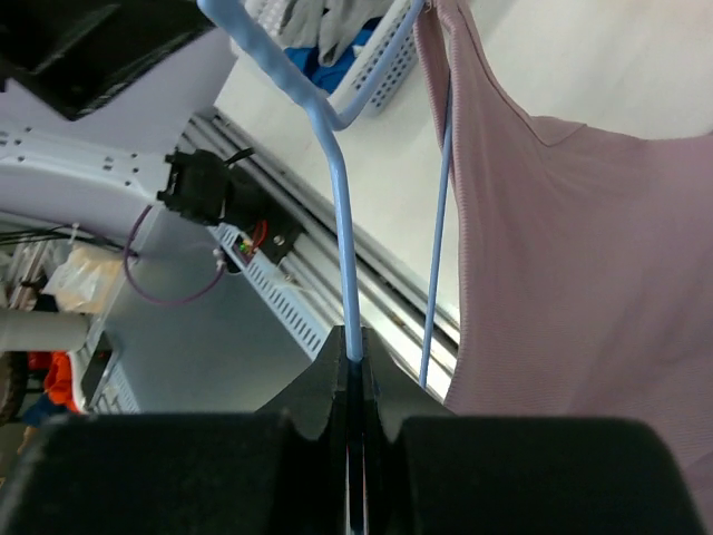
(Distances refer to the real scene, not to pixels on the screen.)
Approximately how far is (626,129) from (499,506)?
43.6cm

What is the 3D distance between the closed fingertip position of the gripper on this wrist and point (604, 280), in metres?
0.26

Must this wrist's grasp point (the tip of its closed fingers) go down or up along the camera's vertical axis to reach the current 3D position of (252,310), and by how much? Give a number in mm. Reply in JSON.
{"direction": "down", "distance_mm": 35}

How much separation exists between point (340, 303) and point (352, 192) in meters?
0.14

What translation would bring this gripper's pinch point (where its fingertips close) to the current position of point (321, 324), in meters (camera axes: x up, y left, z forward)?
(-0.046, 0.047, 0.394)

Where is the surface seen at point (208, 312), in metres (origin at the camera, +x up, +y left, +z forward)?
(-0.063, 0.239, 0.686)

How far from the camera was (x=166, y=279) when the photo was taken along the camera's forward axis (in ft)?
2.55

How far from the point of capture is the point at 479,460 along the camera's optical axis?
3.1 cm

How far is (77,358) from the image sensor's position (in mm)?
940

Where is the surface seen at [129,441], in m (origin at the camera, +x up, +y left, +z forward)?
(-0.013, 0.017, 0.032)

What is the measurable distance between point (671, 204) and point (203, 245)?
63.9 centimetres

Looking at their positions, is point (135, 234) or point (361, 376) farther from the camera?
point (135, 234)

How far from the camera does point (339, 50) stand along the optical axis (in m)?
0.49

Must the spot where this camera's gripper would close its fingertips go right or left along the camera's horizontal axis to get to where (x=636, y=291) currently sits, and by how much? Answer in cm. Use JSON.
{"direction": "right", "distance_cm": 20.9}

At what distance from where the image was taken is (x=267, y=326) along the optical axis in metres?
0.60

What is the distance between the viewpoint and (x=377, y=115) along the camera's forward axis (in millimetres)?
547

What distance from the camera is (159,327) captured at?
0.76m

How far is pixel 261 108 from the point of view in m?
0.69

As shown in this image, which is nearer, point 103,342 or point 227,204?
point 227,204

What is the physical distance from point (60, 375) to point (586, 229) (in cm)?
116.6

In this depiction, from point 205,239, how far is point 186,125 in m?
0.26

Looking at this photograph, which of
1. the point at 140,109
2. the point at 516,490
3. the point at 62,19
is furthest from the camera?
the point at 140,109

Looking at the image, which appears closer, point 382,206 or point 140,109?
point 382,206

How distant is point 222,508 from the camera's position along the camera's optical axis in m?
0.03

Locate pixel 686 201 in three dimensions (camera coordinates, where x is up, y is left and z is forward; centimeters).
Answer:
(5.5, -25.2, 33.3)

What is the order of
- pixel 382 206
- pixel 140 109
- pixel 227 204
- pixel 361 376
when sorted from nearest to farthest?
pixel 361 376, pixel 382 206, pixel 227 204, pixel 140 109

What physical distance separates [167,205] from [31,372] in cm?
153.3
